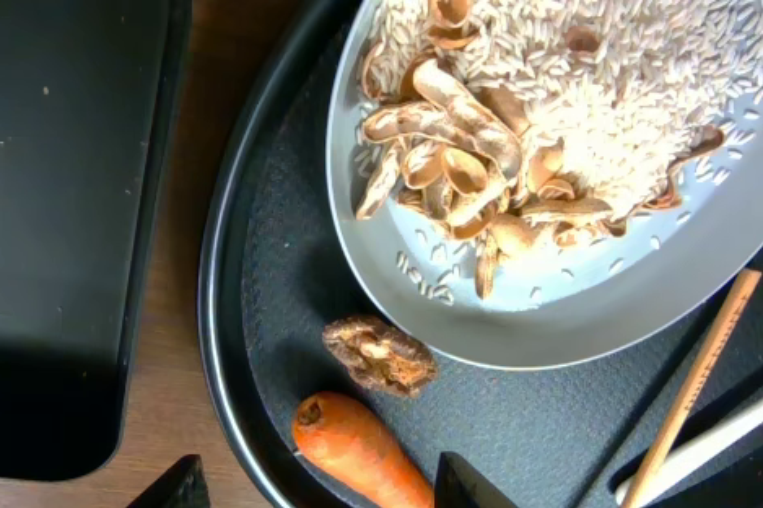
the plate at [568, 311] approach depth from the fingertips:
13.4cm
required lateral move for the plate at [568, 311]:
right
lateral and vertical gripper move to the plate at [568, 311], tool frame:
10.8cm to the right; 3.7cm down
